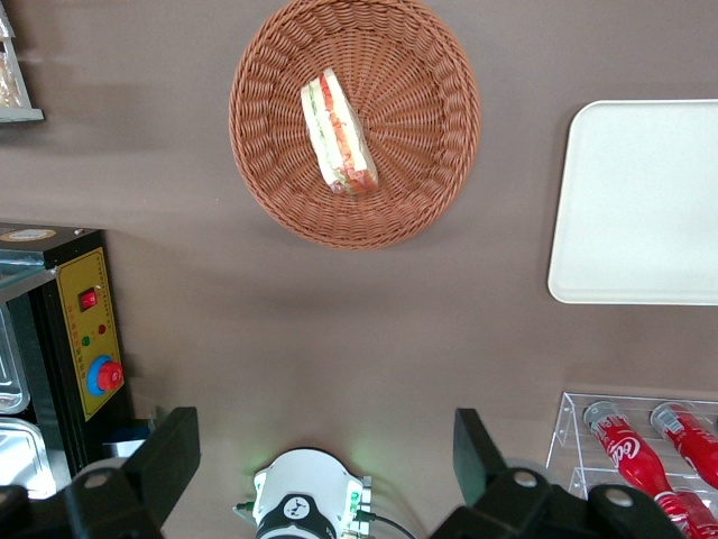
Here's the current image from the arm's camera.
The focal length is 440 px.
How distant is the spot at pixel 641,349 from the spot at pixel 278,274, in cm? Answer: 54.6
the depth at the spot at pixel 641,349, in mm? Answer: 640
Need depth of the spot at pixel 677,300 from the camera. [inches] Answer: 24.0
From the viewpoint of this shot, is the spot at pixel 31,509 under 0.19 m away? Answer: yes
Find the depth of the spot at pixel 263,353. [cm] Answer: 68.0
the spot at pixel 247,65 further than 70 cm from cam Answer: no
